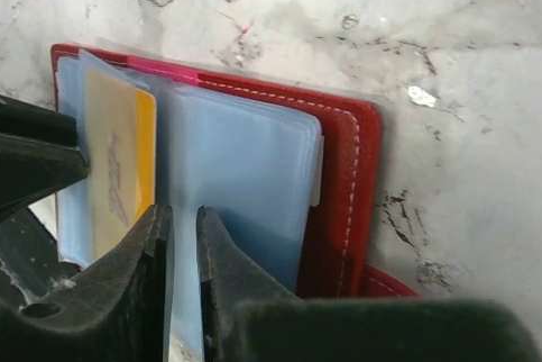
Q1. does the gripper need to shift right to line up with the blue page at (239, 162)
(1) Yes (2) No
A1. (1)

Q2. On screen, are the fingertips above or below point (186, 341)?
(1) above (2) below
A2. (1)

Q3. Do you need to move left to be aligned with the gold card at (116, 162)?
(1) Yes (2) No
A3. (1)

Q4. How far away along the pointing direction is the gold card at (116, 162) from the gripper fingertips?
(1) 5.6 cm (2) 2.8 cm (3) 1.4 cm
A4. (2)

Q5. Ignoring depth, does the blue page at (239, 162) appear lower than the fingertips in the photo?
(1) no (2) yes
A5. (1)

